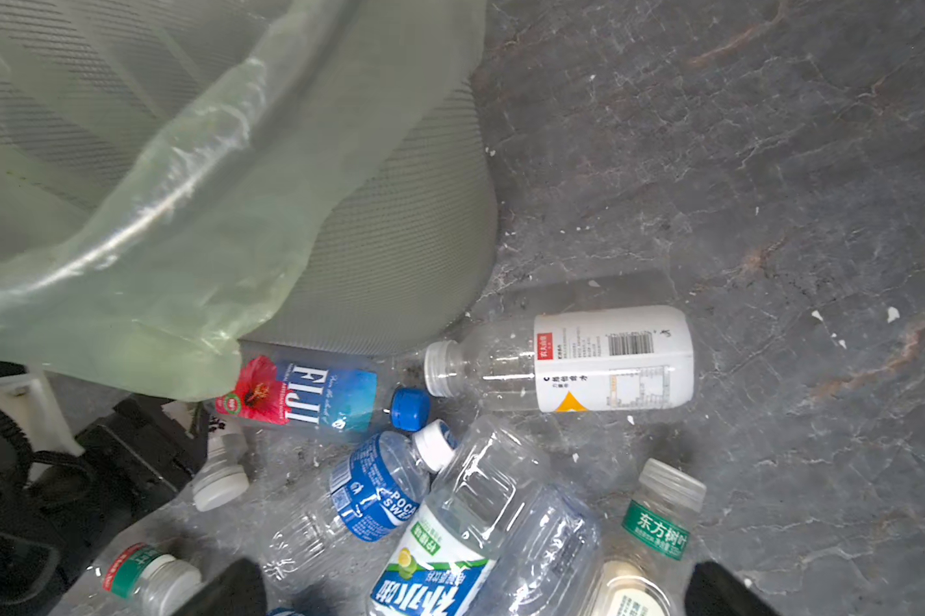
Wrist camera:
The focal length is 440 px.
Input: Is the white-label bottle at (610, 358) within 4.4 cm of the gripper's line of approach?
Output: No.
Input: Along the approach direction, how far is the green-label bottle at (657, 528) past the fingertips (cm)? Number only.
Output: 14.4
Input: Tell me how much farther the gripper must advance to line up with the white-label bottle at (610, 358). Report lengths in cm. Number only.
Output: 18.4
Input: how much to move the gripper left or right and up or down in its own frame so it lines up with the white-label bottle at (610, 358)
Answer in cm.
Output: 8.0 to the right, 5.3 down
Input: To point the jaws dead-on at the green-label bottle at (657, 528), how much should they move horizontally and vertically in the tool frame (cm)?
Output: 11.5 to the right, 15.3 down
